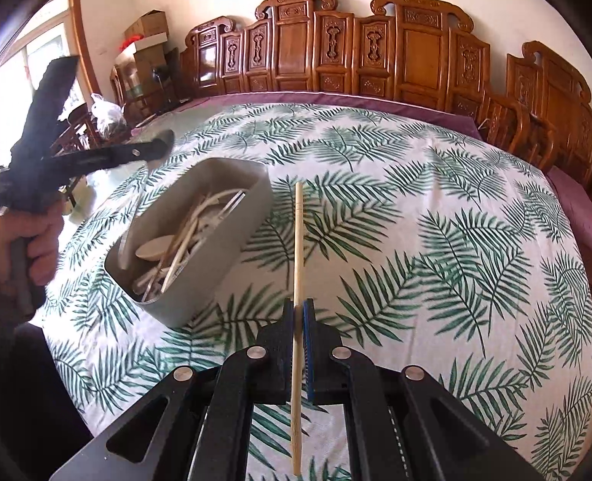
Input: So which is further, pixel (264, 71) or pixel (203, 146)?
Output: pixel (264, 71)
Input: So which is further, pixel (347, 265) or pixel (230, 170)?
Output: pixel (230, 170)
Input: So which is further, pixel (111, 283) or pixel (361, 389)?
Output: pixel (111, 283)
